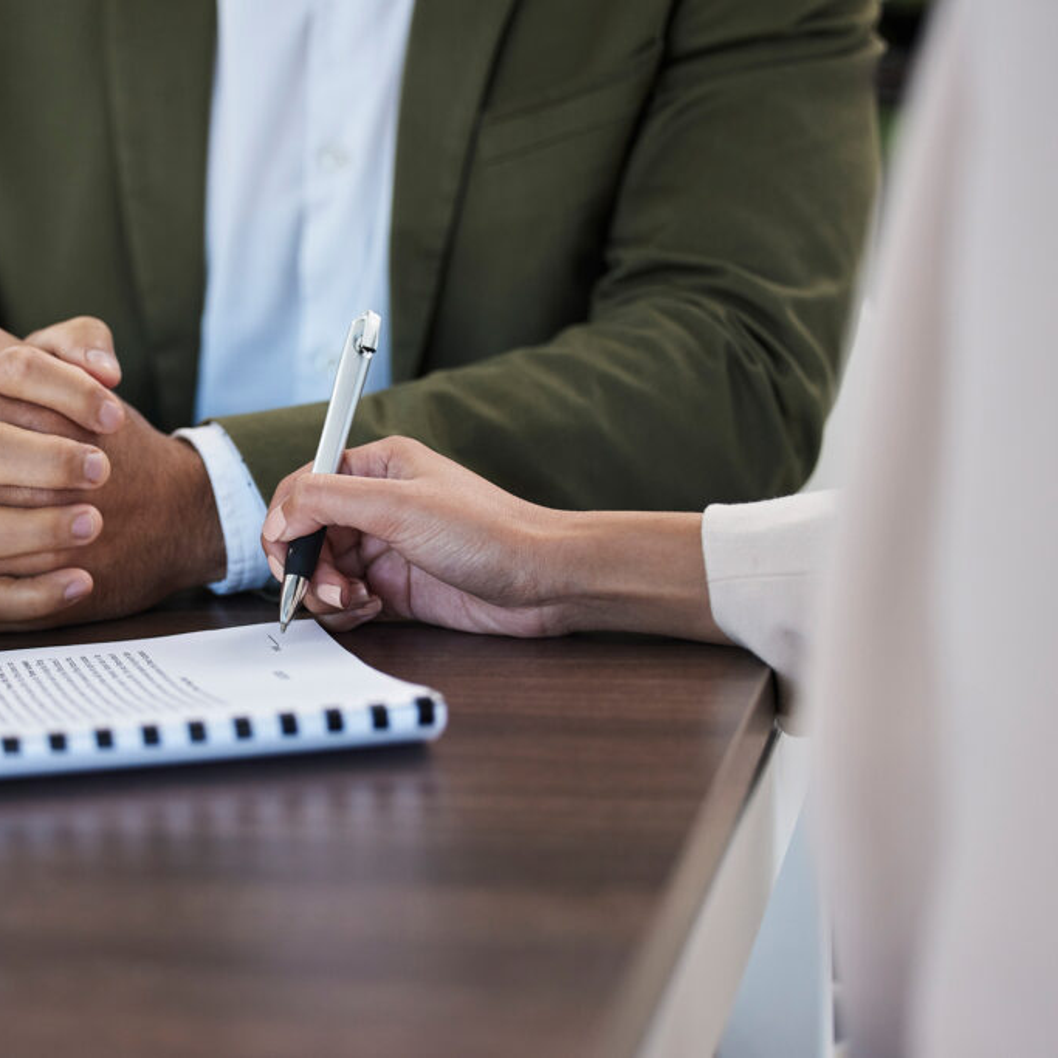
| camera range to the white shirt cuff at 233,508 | 1.02 m |
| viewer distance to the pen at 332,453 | 0.95 m |
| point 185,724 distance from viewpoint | 0.76 m |
